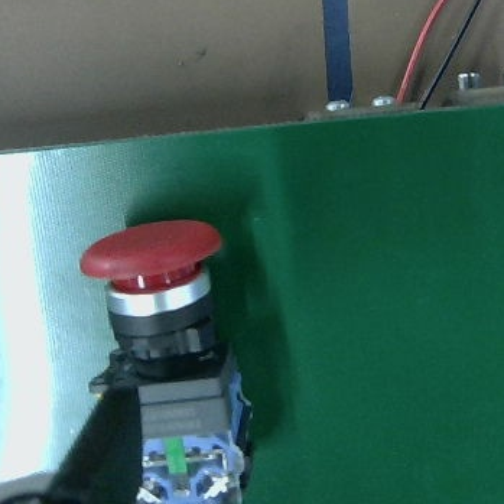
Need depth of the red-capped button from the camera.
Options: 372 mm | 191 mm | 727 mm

191 mm

